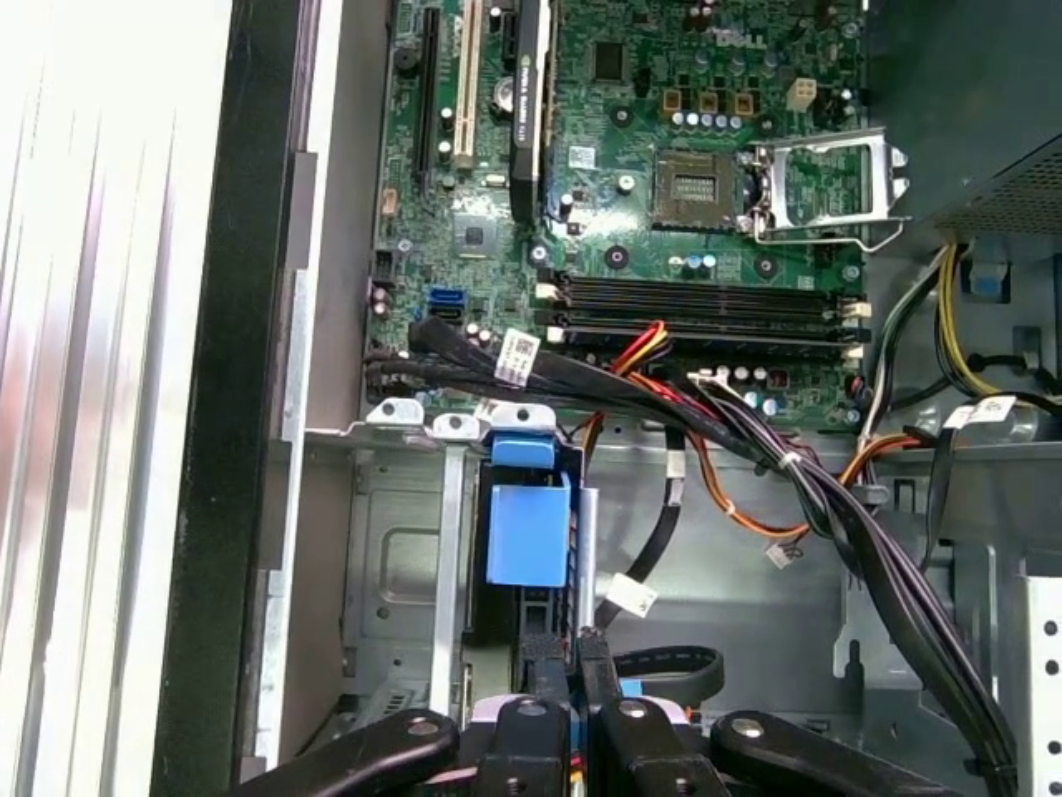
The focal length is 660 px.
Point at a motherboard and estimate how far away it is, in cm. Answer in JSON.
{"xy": [606, 166], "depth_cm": 33.0}
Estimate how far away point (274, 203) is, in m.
0.16
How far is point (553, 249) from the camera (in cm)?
32.5
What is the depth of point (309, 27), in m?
0.17
